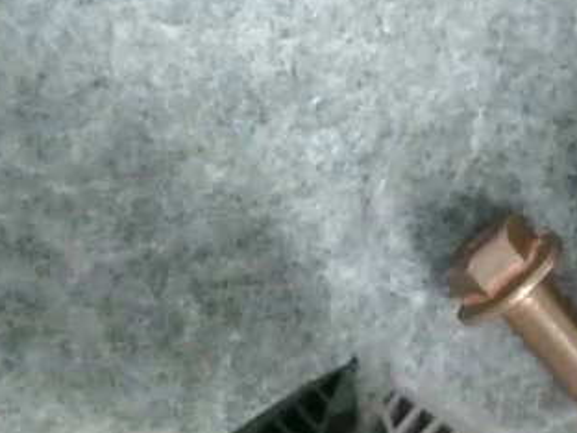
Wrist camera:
The z-distance from the camera to the spot at (x=407, y=6) is 13.9 centimeters.
The image puts the spot at (x=204, y=261) at a depth of 14.8 centimeters.
The spot at (x=49, y=232) lies at a distance from the spot at (x=180, y=332) of about 2.9 centimeters.
distance from the spot at (x=8, y=337) to the spot at (x=195, y=213) is roughly 4.1 centimeters
